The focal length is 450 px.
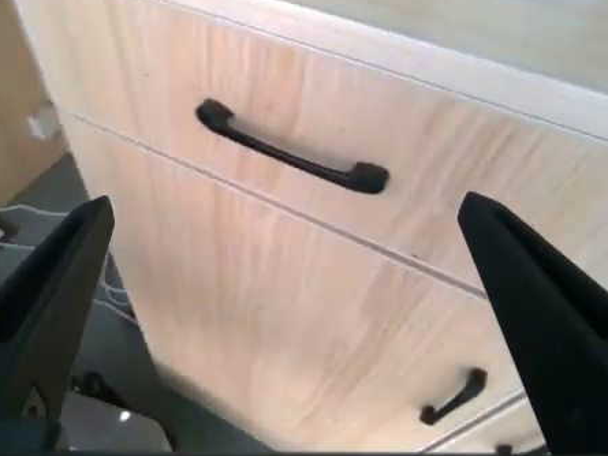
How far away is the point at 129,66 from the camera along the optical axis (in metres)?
0.30

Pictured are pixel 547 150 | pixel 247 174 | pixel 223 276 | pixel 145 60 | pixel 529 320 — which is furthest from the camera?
pixel 223 276

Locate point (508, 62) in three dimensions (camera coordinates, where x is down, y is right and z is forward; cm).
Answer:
(-8.6, 10.5, 24.2)

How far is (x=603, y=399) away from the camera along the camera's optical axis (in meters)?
0.08

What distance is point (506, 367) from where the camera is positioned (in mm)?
414

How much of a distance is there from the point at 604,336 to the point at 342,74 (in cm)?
19.0

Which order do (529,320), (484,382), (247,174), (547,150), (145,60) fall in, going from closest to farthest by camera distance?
(529,320), (547,150), (145,60), (247,174), (484,382)

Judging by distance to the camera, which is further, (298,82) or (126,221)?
(126,221)

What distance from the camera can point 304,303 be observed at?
0.48 metres

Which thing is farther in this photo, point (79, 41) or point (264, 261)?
point (264, 261)

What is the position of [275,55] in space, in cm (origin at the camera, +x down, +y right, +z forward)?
(-9.6, -1.6, 24.7)

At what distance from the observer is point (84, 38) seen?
0.29 metres

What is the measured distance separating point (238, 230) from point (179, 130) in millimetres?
117

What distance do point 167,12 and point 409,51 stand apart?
13.8 cm

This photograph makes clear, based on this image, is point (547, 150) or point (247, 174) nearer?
point (547, 150)

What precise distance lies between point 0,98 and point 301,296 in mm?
1198

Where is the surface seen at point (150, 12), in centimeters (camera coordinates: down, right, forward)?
(-12.7, -9.1, 25.4)

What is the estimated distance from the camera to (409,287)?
377mm

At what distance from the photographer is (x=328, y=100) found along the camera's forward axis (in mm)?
258

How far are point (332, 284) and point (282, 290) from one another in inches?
2.90

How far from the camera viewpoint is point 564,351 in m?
0.09

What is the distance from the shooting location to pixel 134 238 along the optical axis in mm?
532

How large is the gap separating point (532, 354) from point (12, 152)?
1563mm
